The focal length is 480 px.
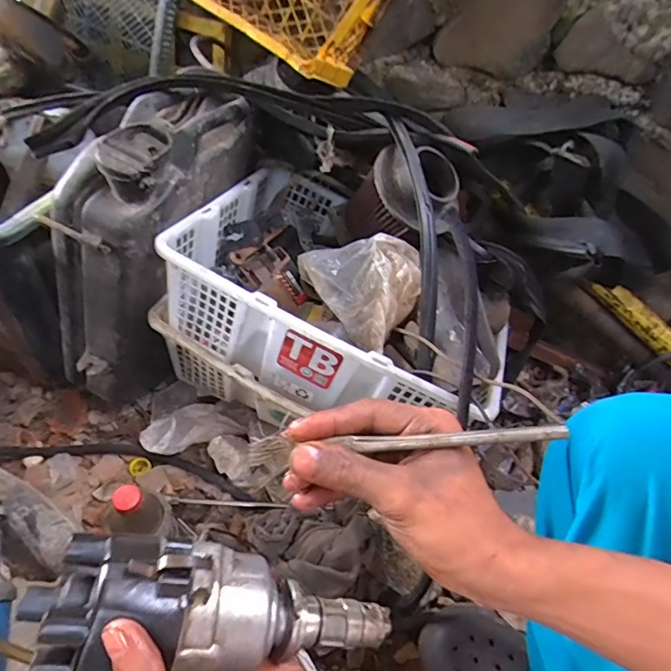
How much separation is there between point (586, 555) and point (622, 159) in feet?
2.034

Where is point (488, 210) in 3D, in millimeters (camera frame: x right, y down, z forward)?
(240, -195, 753)

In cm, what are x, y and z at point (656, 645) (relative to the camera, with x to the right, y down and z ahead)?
(16.4, 15.8, 24.5)

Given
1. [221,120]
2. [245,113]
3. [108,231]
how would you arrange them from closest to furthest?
[108,231] → [221,120] → [245,113]

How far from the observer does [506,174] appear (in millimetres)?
774

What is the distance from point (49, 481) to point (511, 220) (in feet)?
2.676

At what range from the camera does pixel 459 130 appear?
0.736 metres

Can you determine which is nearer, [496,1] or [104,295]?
[104,295]

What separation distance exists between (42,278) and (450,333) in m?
0.575

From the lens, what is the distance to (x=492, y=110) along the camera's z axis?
743mm

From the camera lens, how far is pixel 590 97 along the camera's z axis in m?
0.711

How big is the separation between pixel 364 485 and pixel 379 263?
0.413 metres

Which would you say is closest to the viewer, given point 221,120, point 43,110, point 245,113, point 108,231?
point 108,231

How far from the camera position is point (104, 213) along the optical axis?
0.559 meters

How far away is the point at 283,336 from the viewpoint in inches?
24.09

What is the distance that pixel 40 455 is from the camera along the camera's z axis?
78.2 cm

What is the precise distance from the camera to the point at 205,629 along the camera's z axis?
0.237 m

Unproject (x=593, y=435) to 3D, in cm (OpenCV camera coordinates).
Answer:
(19.4, 7.5, 36.1)

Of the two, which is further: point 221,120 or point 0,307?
point 0,307

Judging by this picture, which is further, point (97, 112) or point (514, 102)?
point (514, 102)

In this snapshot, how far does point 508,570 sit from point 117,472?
695 mm

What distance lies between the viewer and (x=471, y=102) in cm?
77.9

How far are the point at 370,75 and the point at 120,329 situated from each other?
1.863 ft
